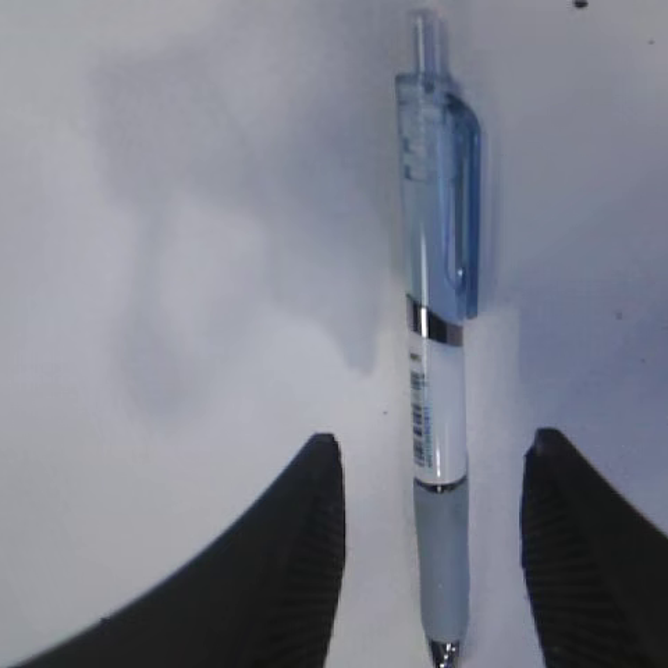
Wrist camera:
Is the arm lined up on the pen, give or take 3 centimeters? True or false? False
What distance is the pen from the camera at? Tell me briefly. About 12.7 centimeters from the camera.
